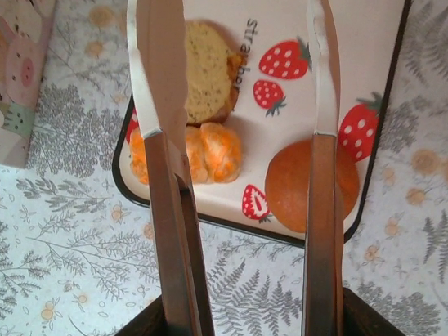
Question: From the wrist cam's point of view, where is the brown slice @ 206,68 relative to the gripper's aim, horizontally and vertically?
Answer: Left by 47 millimeters, up by 43 millimeters.

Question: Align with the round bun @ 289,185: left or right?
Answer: Right.

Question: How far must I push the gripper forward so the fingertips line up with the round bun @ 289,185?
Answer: 198 millimeters.

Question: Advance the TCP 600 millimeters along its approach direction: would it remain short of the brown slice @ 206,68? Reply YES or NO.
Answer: NO.

